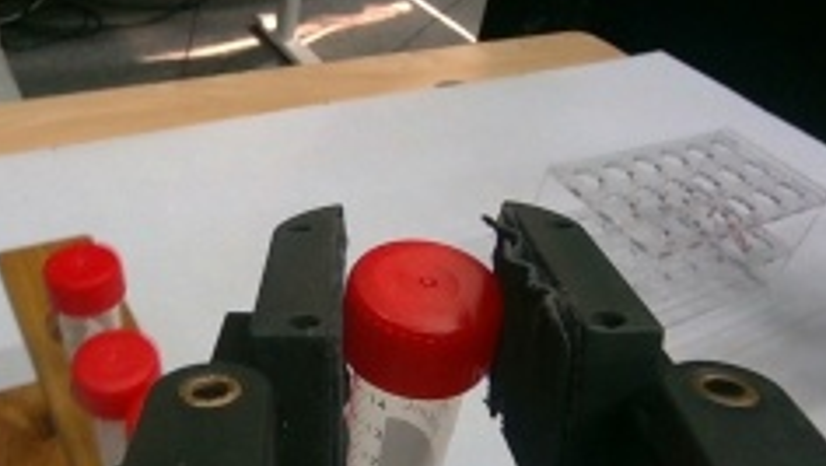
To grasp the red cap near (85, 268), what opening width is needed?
20 millimeters.
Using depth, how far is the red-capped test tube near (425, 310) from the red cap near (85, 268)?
141 millimeters.
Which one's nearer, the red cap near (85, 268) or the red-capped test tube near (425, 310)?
The red-capped test tube.
